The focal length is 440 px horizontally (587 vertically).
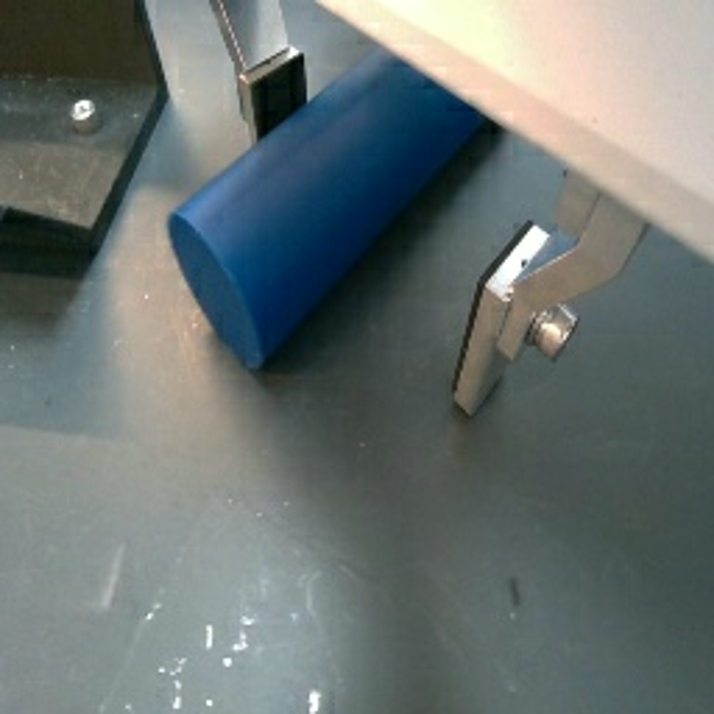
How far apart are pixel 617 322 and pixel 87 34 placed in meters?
0.226

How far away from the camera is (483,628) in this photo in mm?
105

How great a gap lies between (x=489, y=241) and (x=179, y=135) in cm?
13.6

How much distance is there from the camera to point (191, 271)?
0.424 feet

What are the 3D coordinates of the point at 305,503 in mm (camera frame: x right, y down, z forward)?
(-12, 30, 119)

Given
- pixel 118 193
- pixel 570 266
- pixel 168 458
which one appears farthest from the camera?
pixel 118 193

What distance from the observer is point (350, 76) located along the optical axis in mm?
141

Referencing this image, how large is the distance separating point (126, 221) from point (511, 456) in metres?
0.151

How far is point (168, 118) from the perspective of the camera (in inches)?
7.69

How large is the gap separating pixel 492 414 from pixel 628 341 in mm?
52

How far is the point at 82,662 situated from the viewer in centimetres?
10.3

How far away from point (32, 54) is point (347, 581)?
0.217 m

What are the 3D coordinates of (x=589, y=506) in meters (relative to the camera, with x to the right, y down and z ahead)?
(0.065, 0.030, 0.117)

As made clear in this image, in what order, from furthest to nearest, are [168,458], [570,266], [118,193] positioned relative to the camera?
[118,193]
[168,458]
[570,266]

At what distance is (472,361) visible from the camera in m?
0.122

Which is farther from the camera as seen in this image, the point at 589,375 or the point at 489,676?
the point at 589,375

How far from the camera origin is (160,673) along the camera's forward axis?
0.333 ft

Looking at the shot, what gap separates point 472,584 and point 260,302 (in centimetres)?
7.7

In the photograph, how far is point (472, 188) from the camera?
17.3 centimetres

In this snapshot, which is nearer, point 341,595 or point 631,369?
point 341,595

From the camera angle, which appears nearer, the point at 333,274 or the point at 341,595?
the point at 341,595

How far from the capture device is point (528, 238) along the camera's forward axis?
11.1 cm

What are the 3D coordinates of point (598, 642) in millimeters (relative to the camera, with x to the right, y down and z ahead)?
(60, 51, 103)
